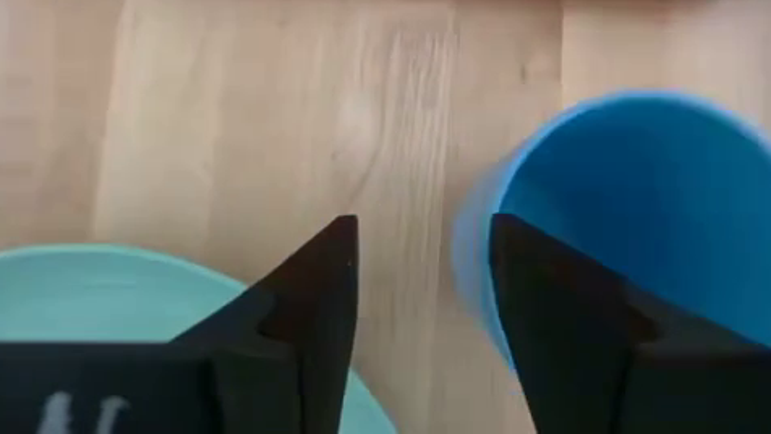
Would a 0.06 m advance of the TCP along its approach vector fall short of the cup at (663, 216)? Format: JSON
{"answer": false}
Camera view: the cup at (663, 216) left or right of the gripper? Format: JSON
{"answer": "right"}
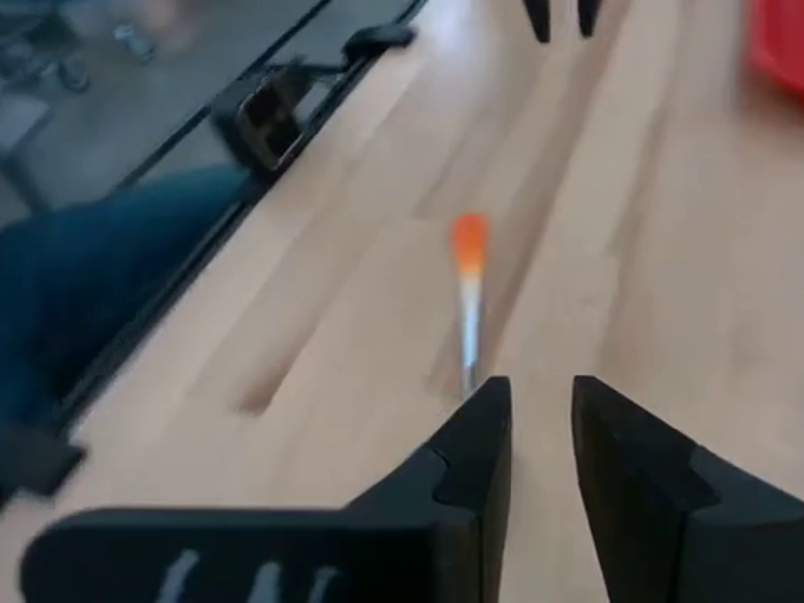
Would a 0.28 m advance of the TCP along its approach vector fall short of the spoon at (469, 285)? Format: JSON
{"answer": false}
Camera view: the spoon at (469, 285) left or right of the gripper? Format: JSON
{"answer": "left"}
